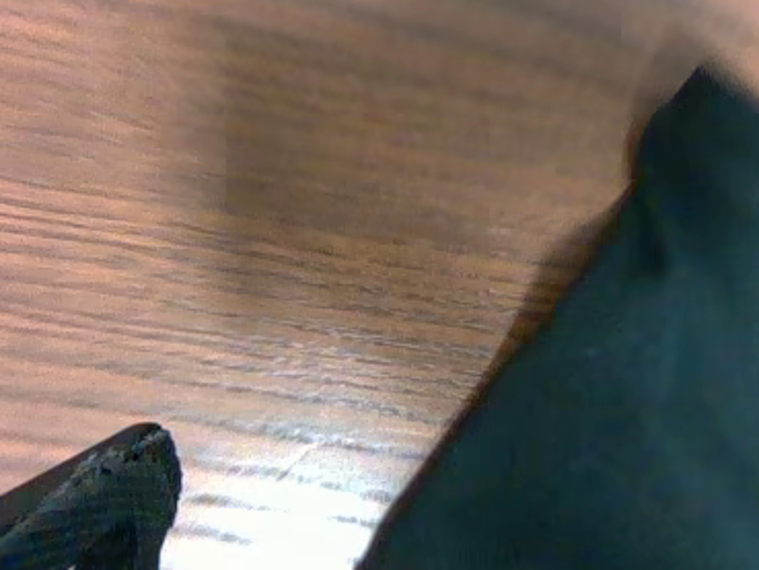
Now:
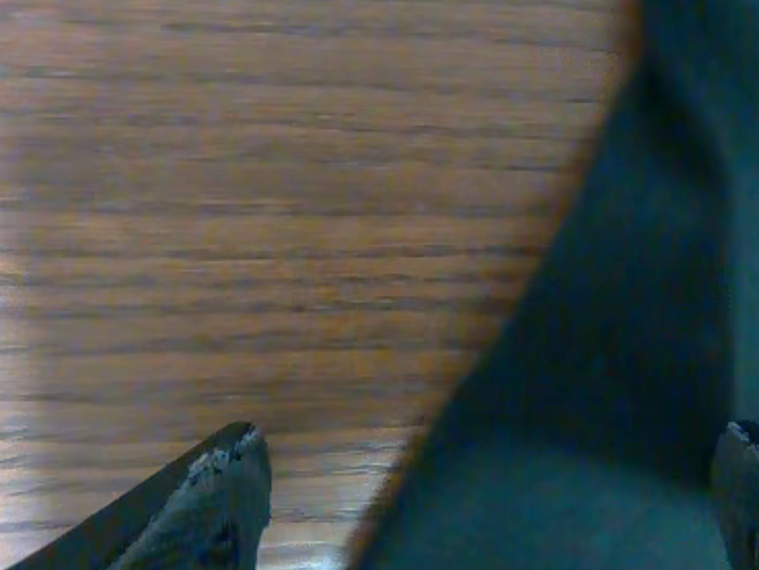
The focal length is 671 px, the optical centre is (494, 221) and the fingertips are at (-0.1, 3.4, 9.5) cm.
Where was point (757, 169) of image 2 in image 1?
[693, 266]
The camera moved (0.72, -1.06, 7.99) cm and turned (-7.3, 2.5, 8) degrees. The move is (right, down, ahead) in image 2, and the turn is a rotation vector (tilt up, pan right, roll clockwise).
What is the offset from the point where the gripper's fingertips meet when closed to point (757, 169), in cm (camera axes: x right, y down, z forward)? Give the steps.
Same point in image 1: (693, 266)
Lens distortion: small
With the camera's turn undone = (693, 266) rotated by (7.3, -2.5, -8) degrees = (660, 155)
Disparity in x = 660 − 757 = -97 px
Pixels from centre = 660 − 494 = 166 px
Depth = (focal length × move right − pixels from centre × move ahead) / disparity = (671 × 0.72 − 166 × 7.99) / (-97) = (483.12 − 1326.34) / (-97) = -843.22 / (-97) = 8.7 cm
Right of the camera = (x − centre x) × depth / focal length = (757 − 494) × 8.7 / 671 = 3.4 cm
Down from the camera = (y − centre y) × depth / focal length = (169 − 221) × 8.7 / 671 = -0.7 cm
Offset = (right, down, depth) − fingertips = (3.4, -0.7, 8.7) − (-0.1, 3.4, 9.5) = (3.5, -4.1, -0.8) cm
Is that point where the fingertips would close? no
